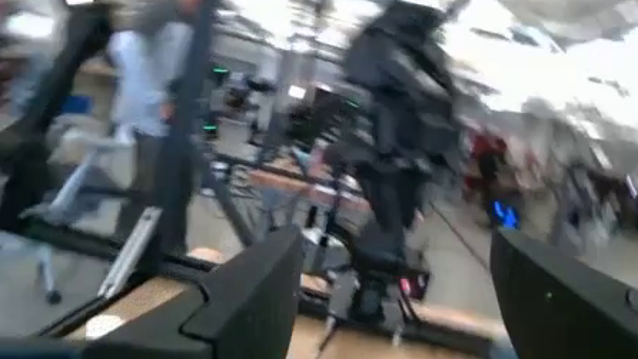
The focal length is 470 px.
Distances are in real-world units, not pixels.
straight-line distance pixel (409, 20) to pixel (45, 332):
0.55 m
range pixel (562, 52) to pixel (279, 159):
3.68 m
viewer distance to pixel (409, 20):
0.53 m
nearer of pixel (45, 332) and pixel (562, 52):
Pixel (45, 332)
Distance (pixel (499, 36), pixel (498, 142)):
1.13 m
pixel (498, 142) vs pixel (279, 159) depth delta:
2.50 m
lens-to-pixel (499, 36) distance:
4.74 m
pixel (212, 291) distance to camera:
0.07 m
